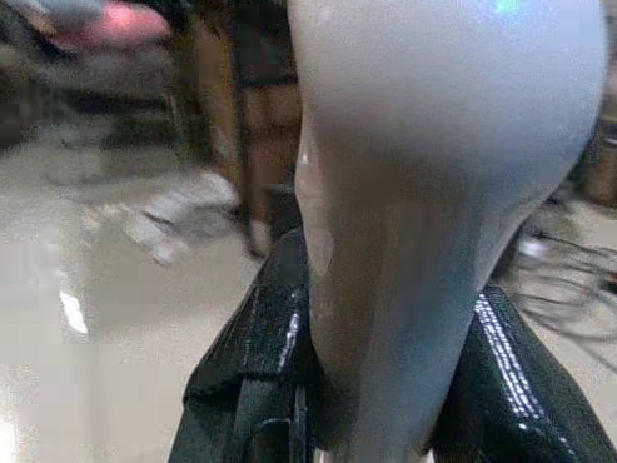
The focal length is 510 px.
The z-distance from the camera to the spot at pixel <349, 449> is 7 centimetres.
Looking at the spot at pixel <392, 443> and the spot at pixel <613, 363>, the camera sits closer to the spot at pixel <392, 443>.
Between the spot at pixel <407, 423> and the spot at pixel <113, 433>, the greater distance from the camera belongs to the spot at pixel <113, 433>.
